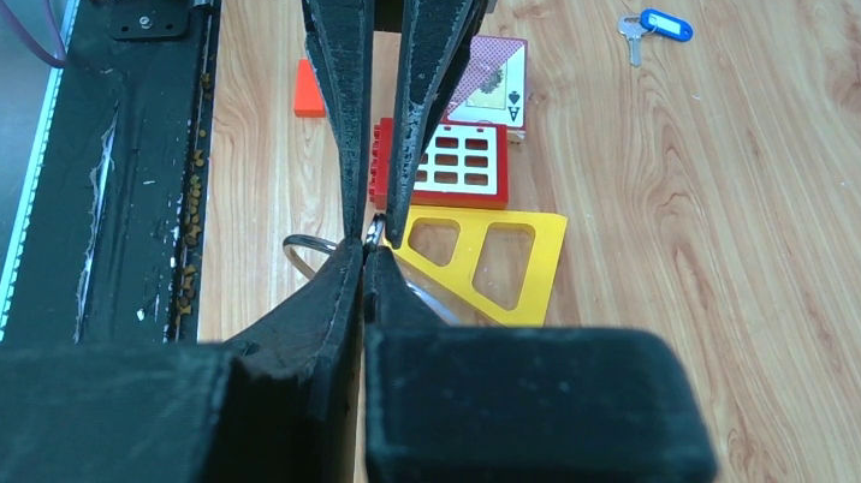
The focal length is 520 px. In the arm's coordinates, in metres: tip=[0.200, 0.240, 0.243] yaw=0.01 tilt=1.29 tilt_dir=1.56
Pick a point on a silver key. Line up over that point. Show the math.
Silver key: at (630, 29)
Spot straight below the gripper: (371, 349)
Gap right in the image ≈ 0.232 m
Gap up in the image ≈ 0.273 m
Image right, in the arm's axes = (cos(yaw), sin(yaw)) = (cos(0.01), sin(0.01)) = (1.000, 0.010)
Image up, in the arm's axes = (-sin(yaw), cos(yaw)) = (-0.010, 1.000)
Move = gap right × image right + gap up × image up = 0.232 × (1.000, 0.010) + 0.273 × (-0.010, 1.000) = (0.229, 0.275) m
New position = tip + move = (0.200, 0.240) + (0.229, 0.275) = (0.429, 0.515) m
Distance to move = √(0.229² + 0.275²) = 0.358 m
Already lined up (within 0.02 m)? 0.358 ≥ 0.02, so no
